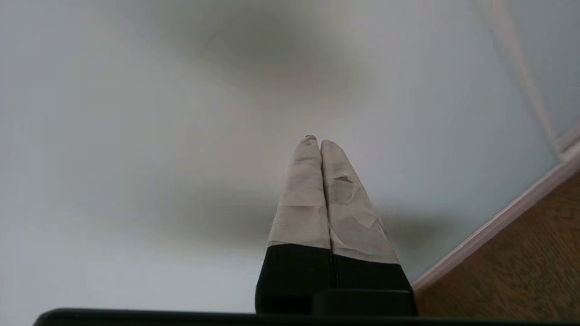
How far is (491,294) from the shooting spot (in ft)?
2.510

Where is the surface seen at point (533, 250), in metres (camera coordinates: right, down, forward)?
(0.611, 0.219, 0.733)

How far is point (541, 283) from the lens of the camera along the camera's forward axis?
70.4 cm

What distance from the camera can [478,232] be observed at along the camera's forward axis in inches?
29.77

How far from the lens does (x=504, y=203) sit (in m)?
0.691

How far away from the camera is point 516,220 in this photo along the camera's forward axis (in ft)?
2.531

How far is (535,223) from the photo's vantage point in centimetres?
74.3

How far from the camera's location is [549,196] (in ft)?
2.411

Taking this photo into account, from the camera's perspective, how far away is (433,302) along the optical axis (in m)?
0.852

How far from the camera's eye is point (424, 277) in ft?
2.703

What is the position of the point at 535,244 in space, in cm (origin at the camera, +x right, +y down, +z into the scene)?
(61.7, 20.4, 73.3)
